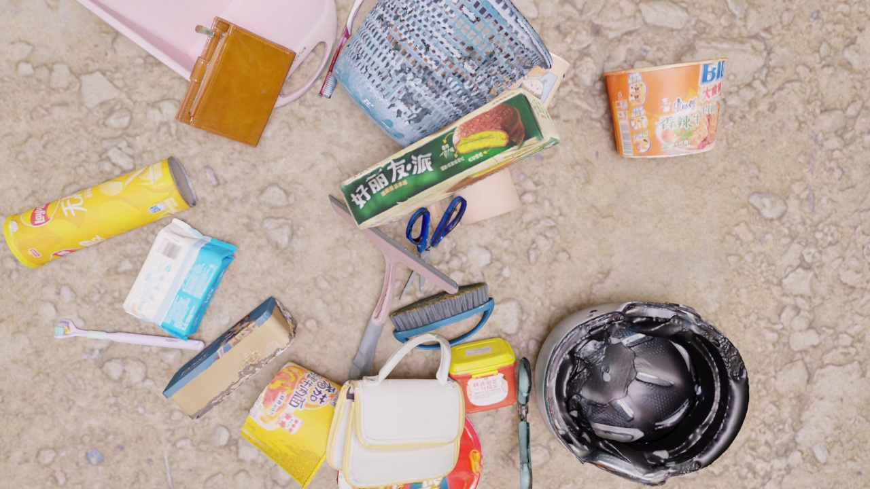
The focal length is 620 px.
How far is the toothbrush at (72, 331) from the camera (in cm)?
82.0
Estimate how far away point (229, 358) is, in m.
0.78
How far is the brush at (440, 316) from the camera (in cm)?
84.3
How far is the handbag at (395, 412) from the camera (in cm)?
74.6
